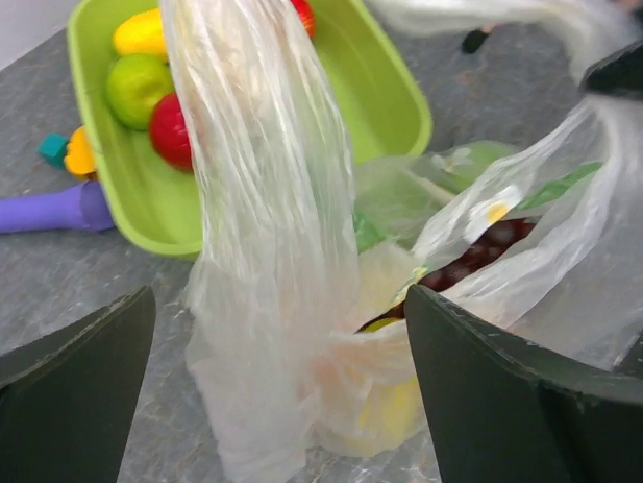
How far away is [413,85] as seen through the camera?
1.286 ft

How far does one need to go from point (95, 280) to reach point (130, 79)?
196 millimetres

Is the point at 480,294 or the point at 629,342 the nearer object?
the point at 480,294

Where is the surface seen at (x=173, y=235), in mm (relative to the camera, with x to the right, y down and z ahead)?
(-141, -6, 418)

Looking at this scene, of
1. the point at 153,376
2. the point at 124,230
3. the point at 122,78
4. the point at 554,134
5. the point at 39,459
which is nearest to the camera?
the point at 39,459

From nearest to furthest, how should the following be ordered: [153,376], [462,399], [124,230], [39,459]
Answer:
[39,459]
[462,399]
[124,230]
[153,376]

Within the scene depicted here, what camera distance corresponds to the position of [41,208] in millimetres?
402

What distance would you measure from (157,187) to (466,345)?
15.66 inches

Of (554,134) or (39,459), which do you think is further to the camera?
(554,134)

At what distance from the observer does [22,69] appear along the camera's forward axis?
1.728ft

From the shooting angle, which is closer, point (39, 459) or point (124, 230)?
point (39, 459)

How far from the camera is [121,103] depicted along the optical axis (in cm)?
42.9

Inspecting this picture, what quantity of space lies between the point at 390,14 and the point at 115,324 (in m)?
0.184

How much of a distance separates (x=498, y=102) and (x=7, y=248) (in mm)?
521

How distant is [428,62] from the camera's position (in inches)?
20.13

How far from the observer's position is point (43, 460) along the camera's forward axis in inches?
3.04

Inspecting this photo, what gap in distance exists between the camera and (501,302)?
0.219 meters

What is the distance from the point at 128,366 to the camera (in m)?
0.121

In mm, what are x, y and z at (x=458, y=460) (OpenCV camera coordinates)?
(32, 52, 110)

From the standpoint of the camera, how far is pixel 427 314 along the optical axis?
13.3cm

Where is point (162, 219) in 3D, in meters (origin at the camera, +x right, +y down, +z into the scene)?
(-0.154, -0.021, 0.423)

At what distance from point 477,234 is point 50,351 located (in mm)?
202
